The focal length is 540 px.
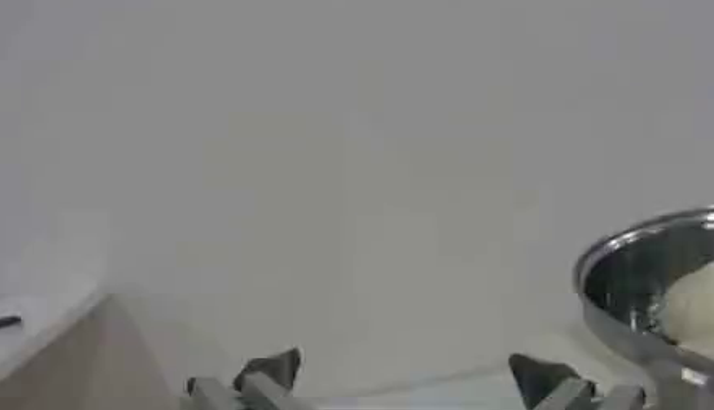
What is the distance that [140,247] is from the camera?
652 millimetres

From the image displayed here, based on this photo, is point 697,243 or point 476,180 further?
point 476,180

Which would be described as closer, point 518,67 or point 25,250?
point 518,67

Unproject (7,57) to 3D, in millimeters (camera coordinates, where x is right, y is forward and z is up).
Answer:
(-386, 612, 162)

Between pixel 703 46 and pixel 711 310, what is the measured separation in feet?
1.191

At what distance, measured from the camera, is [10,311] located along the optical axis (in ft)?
1.971

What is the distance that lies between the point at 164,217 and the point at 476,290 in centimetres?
38.7

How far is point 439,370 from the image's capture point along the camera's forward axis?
0.673 meters

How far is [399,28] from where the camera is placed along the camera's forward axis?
595 millimetres

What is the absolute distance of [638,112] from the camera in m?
0.598

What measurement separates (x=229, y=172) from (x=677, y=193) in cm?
52.8

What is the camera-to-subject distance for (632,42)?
58.4 centimetres

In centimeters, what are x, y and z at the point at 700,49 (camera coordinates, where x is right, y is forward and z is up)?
(38.1, 58.0, 17.2)

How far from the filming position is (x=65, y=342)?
2.234 feet

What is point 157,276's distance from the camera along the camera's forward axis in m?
0.659

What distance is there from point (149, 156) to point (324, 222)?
8.48 inches

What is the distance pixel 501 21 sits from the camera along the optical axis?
0.589 m

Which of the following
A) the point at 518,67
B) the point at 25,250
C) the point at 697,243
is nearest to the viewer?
the point at 697,243

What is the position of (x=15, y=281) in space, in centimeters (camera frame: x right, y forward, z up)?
(-41.6, 66.2, -9.3)

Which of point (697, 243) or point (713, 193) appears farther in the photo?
point (713, 193)

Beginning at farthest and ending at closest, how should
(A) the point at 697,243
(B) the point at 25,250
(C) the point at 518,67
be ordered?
1. (B) the point at 25,250
2. (C) the point at 518,67
3. (A) the point at 697,243

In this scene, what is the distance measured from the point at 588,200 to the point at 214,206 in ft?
1.453

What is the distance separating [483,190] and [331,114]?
19.8 cm
